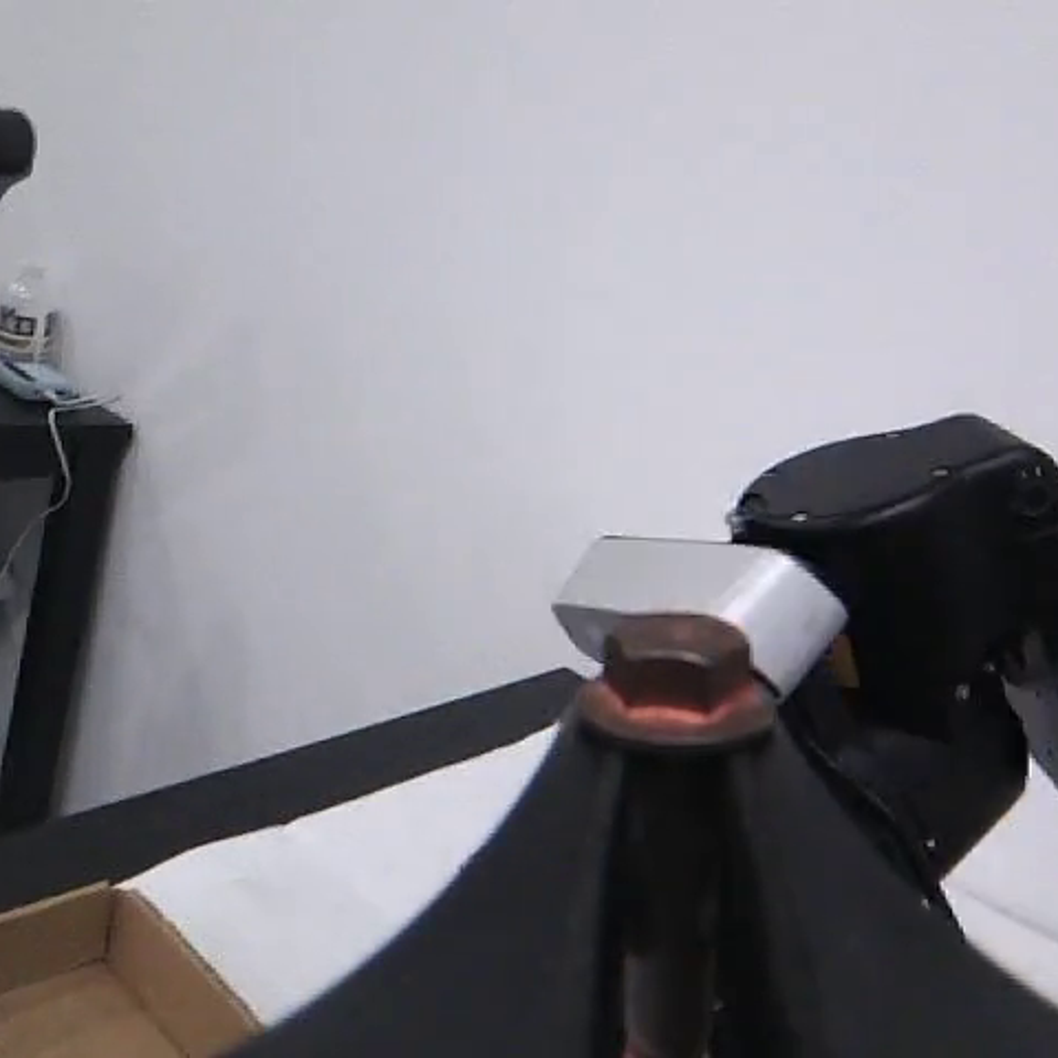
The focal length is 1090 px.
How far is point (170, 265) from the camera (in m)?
1.35
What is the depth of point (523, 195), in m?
1.00
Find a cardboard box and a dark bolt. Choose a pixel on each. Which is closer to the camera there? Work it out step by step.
Cardboard box: at (71, 975), depth ≈ 53.6 cm
Dark bolt: at (664, 660), depth ≈ 10.7 cm
Comparison: 10.7 < 53.6
Closer to the camera: dark bolt
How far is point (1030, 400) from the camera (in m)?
0.74
